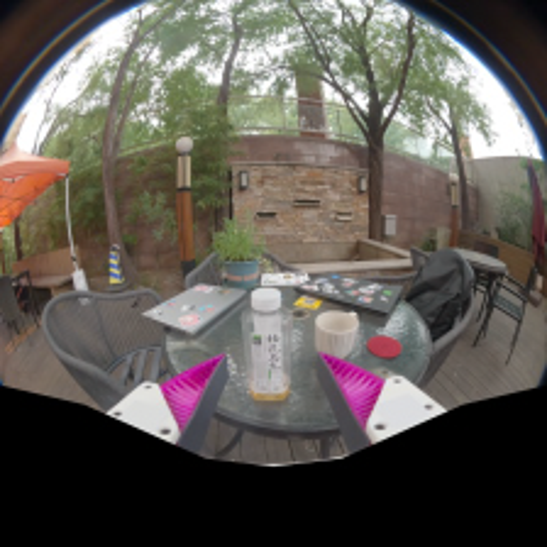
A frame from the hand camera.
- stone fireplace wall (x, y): x=306, y=191
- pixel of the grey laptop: x=191, y=308
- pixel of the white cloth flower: Not in view.
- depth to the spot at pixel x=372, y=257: 327cm.
